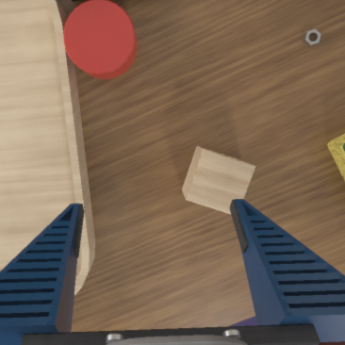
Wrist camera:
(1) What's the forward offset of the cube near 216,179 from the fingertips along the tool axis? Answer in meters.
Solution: 0.047 m
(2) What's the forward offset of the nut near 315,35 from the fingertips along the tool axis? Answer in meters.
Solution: 0.128 m
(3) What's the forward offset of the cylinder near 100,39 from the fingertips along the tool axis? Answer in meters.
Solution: 0.117 m
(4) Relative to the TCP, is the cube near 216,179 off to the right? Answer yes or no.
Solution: yes
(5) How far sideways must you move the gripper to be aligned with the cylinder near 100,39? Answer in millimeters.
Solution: left 31 mm
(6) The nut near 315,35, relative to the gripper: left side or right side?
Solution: right
